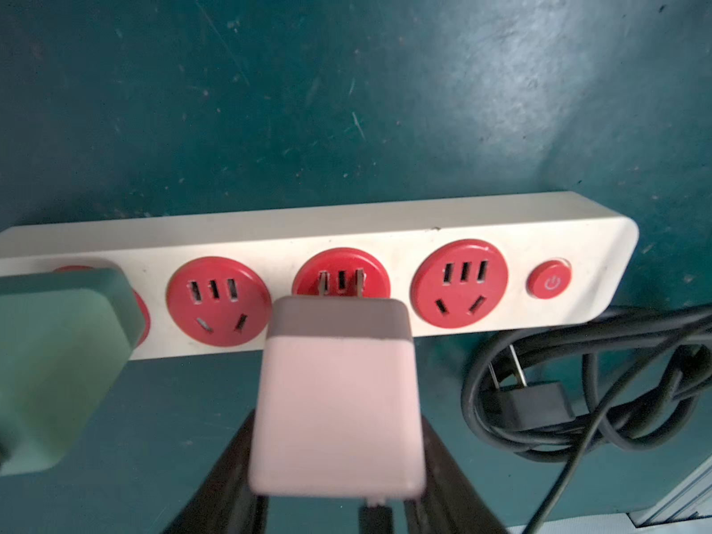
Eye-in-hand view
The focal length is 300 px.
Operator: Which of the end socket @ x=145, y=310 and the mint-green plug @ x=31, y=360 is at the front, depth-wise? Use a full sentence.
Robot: The nearer to the camera, of the end socket @ x=145, y=310 and the mint-green plug @ x=31, y=360, is the mint-green plug.
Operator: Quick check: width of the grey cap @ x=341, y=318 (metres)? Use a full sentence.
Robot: A gripper closing on the grey cap @ x=341, y=318 needs an opening of about 0.011 metres.
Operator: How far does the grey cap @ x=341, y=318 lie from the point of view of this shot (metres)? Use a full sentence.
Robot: The grey cap @ x=341, y=318 appears at a camera distance of 0.082 metres.
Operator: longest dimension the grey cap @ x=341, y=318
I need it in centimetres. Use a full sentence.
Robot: Taking its longest dimension, the grey cap @ x=341, y=318 measures about 3.8 centimetres.
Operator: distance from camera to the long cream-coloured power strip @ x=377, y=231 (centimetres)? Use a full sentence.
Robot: Seen from the camera, the long cream-coloured power strip @ x=377, y=231 lies at a depth of 10.3 centimetres.
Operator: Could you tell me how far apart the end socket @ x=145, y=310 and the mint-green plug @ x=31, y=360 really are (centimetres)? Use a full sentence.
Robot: The segment joining the end socket @ x=145, y=310 and the mint-green plug @ x=31, y=360 has a length of 4.2 centimetres.
